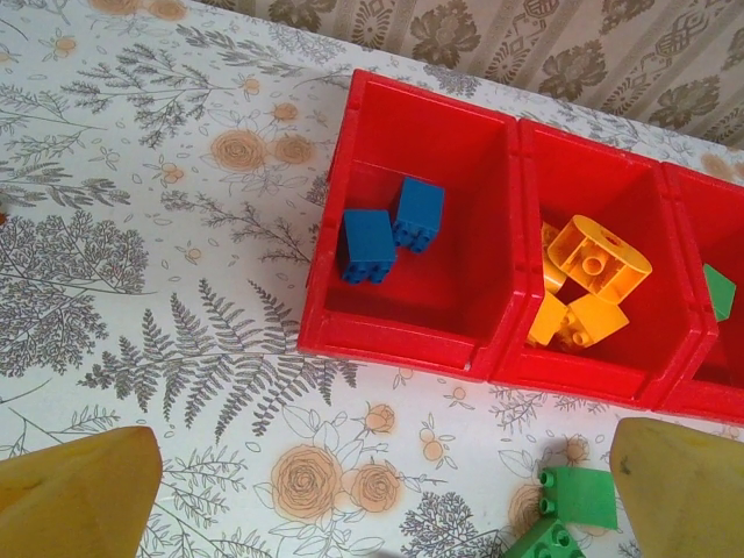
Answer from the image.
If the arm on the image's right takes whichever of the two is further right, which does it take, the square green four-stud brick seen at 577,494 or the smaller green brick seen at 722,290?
The smaller green brick.
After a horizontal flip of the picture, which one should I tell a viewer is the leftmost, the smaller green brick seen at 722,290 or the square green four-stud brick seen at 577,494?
The smaller green brick.
